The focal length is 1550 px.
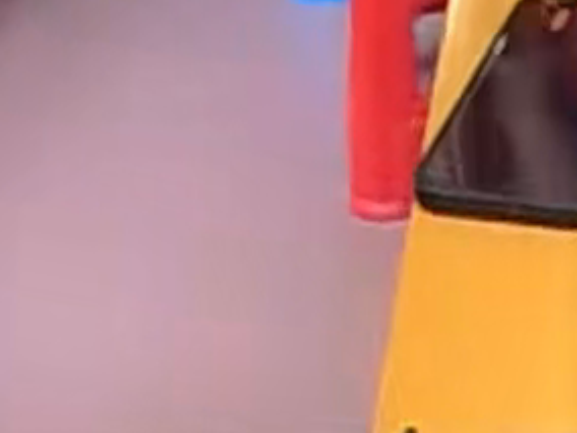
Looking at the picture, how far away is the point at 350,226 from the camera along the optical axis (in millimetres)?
1518

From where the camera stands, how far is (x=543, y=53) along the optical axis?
1217 millimetres

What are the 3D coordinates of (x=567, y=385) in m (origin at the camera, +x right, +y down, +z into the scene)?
(0.114, 0.070, 0.631)

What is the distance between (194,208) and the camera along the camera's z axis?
5.588 ft

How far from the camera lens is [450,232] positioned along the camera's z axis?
0.584 m

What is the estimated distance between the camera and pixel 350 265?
1.518 metres

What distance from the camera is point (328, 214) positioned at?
1558 millimetres

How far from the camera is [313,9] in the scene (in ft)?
6.123

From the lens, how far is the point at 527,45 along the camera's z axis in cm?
121.9

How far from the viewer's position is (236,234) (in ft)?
5.451

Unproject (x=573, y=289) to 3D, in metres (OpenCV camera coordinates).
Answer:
(0.108, 0.028, 0.582)

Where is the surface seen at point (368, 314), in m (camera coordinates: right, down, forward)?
(0.077, 0.093, 1.491)

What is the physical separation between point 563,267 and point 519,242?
0.020 m
